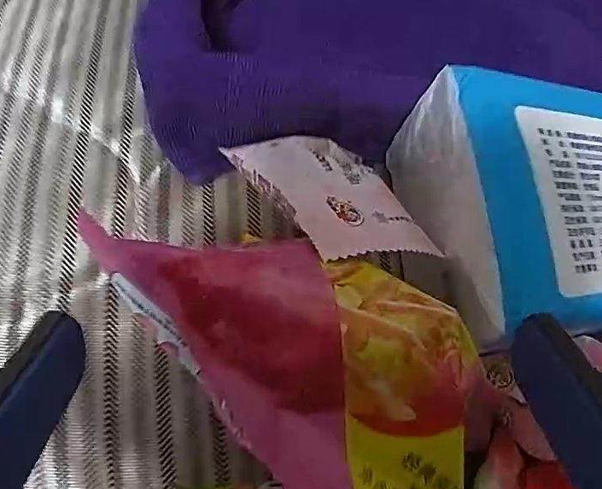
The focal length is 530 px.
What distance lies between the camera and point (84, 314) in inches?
6.16

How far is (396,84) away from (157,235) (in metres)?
0.10

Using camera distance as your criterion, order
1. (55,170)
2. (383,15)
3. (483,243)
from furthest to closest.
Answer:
(383,15), (55,170), (483,243)

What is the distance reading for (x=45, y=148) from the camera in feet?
0.56

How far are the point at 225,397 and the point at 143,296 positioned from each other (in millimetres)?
27

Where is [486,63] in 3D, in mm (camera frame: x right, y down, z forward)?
(96, -91, 246)

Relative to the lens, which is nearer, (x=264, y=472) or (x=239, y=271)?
(x=239, y=271)

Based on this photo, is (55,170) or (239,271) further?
(55,170)

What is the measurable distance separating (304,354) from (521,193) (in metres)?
0.08

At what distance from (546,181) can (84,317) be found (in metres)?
0.15

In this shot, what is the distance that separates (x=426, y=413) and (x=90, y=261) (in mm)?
115

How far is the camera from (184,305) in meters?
0.10

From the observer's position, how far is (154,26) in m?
0.15

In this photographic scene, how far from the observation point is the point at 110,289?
16.2 centimetres

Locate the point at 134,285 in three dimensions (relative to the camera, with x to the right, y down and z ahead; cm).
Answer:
(-3.5, 0.9, 10.8)

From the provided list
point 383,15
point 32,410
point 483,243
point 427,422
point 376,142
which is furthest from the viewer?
point 383,15

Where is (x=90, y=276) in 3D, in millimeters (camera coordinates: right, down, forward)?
(-68, 12, 161)

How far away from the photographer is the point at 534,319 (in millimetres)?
104

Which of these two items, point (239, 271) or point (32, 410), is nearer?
point (32, 410)

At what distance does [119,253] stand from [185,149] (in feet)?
0.23

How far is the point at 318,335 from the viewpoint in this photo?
0.11 metres

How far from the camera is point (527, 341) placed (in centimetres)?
10.4

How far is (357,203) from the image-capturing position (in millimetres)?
149
